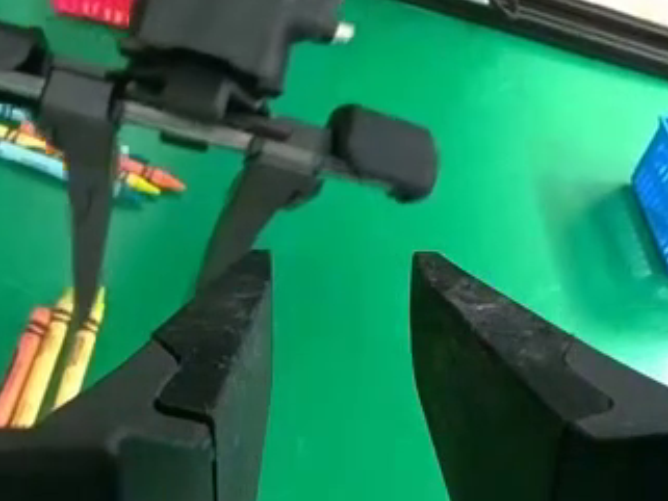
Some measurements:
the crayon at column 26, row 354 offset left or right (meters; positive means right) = -0.121
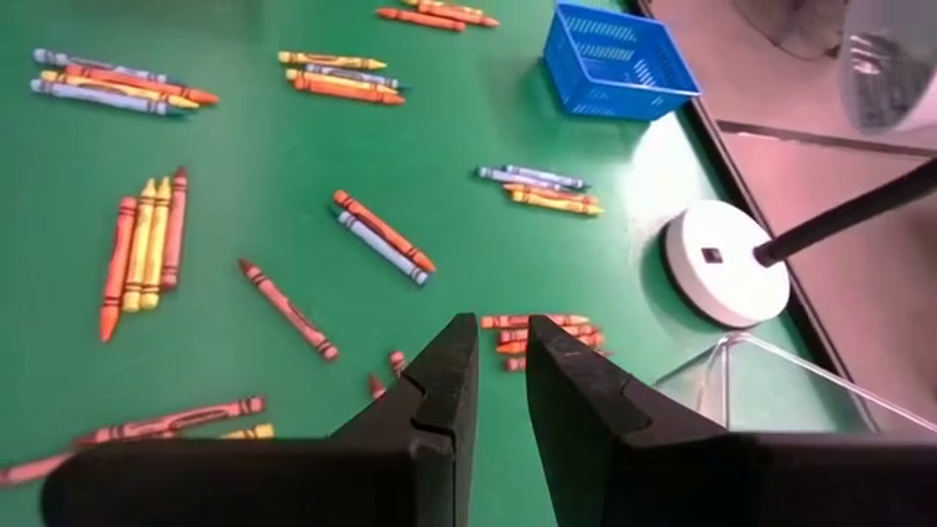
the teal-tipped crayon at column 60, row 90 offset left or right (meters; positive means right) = -0.281
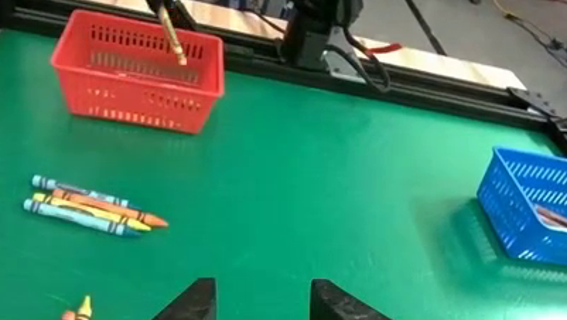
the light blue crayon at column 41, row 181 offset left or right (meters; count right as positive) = -0.159
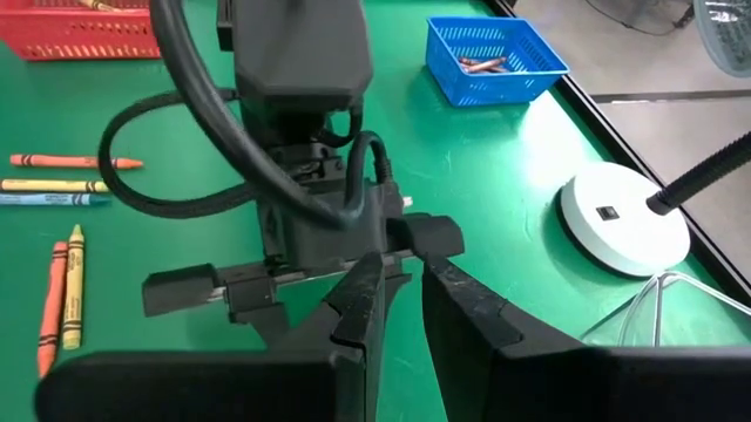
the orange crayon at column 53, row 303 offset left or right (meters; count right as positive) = -0.219
